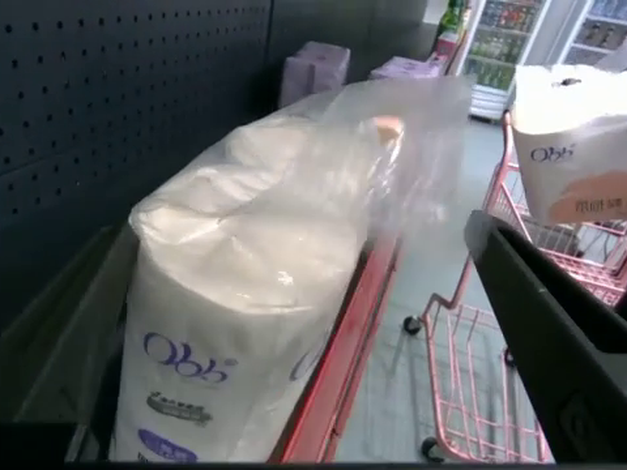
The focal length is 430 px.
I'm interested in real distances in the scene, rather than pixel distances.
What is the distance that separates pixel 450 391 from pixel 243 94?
125.5 cm

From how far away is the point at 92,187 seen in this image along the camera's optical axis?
43.8 cm

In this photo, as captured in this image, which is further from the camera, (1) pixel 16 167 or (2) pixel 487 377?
(2) pixel 487 377

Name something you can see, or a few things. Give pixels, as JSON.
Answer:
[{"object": "red wire cart", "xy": [508, 379]}]

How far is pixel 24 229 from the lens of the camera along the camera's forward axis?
367mm

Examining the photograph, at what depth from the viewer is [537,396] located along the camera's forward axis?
9.8cm

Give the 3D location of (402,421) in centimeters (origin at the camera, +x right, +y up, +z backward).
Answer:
(30.2, -63.8, -148.6)

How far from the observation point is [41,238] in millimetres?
385

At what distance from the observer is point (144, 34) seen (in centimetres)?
45.1

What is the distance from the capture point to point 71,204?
41.5 centimetres

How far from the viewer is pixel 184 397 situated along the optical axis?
0.459 feet

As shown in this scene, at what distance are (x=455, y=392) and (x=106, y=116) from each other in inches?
56.62

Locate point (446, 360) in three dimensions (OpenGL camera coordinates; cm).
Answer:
(46.2, -44.5, -154.8)

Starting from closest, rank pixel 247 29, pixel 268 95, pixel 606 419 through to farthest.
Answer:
pixel 606 419 → pixel 247 29 → pixel 268 95

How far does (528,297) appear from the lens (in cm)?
10.2

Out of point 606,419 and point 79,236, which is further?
point 79,236

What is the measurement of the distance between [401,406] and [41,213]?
1.42 m

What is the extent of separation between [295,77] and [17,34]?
42.1 centimetres
